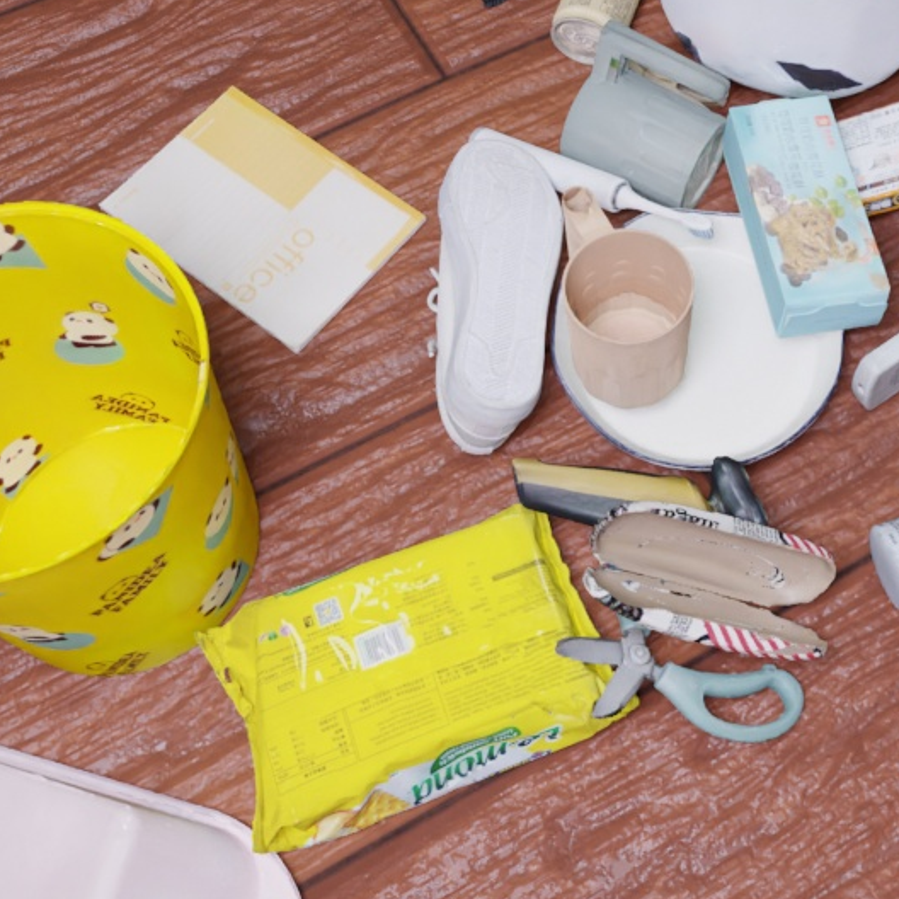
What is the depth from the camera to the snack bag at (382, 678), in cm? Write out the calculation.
Opposite edges: (247, 737), (587, 614)
True size across the line of sight ≈ 22.7 cm
Size in the image = √((587 − 247)² + (737 − 614)²) = 362 px
Focal length ≈ 1560 px
Depth = focal length × true size / size in the image = 1560 × 22.7 / 362 = 97.8 cm
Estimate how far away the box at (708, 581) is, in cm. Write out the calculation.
Opposite edges: (583, 582), (826, 641)
True size across the line of sight ≈ 15.4 cm
Size in the image = √((826 − 583)² + (641 − 582)²) = 250 px
Depth = focal length × true size / size in the image = 1560 × 15.4 / 250 = 96.1 cm
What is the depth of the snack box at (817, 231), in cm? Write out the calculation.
Opposite edges: (770, 99), (838, 330)
True size across the line of sight ≈ 16.9 cm
Size in the image = √((838 − 770)² + (330 − 99)²) = 241 px
Depth = focal length × true size / size in the image = 1560 × 16.9 / 241 = 109.4 cm
